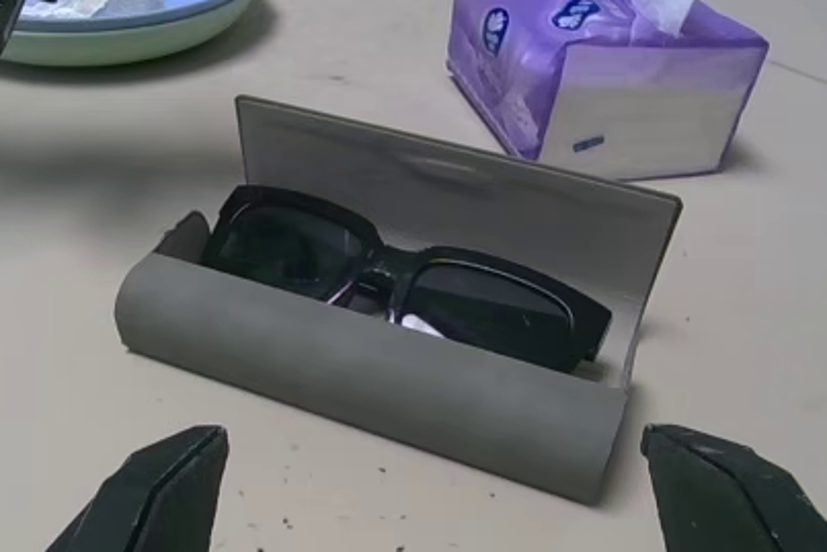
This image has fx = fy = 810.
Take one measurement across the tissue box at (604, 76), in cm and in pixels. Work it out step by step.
True size ≈ 14.3 cm
Endpoints: (454, 17), (734, 128)
Size in pixels = √((734 - 454)² + (128 - 17)²) = 301 px
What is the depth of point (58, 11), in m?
0.39
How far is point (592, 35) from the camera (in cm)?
31.1
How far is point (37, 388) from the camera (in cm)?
23.8
